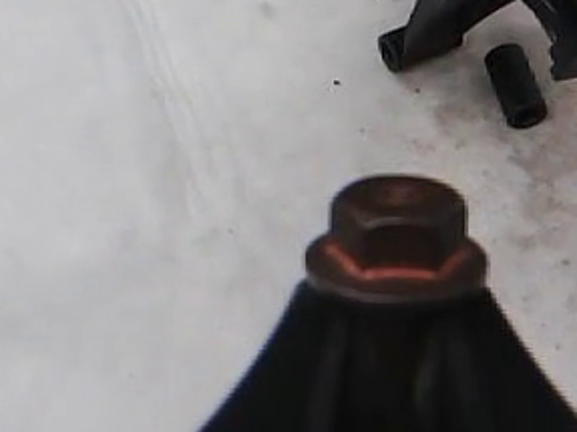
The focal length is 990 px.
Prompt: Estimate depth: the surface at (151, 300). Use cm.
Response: Around 37.2 cm.

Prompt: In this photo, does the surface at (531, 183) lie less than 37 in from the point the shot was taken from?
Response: Yes.

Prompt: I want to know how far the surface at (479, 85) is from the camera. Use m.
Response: Around 0.416 m.

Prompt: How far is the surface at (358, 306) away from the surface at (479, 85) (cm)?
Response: Around 32.9 cm.

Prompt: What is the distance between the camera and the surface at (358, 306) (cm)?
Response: Around 10.2 cm.

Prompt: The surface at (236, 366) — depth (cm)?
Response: Around 35.7 cm.

